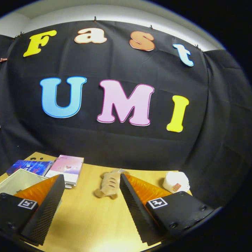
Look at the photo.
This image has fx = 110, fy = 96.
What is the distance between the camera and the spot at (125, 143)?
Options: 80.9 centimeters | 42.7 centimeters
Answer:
80.9 centimeters
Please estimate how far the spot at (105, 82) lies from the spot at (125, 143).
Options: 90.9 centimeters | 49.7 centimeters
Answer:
49.7 centimeters
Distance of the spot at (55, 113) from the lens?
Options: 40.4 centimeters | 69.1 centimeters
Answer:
69.1 centimeters
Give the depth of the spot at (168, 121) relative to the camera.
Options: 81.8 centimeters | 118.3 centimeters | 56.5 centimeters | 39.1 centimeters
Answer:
81.8 centimeters
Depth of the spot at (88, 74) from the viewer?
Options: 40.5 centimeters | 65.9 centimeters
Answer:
65.9 centimeters
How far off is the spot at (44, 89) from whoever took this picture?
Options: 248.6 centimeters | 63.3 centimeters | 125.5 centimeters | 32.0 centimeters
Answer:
63.3 centimeters
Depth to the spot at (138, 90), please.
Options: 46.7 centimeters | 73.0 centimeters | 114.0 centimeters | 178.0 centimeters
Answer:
73.0 centimeters
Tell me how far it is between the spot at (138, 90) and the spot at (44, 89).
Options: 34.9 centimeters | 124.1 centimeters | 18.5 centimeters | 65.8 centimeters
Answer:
65.8 centimeters
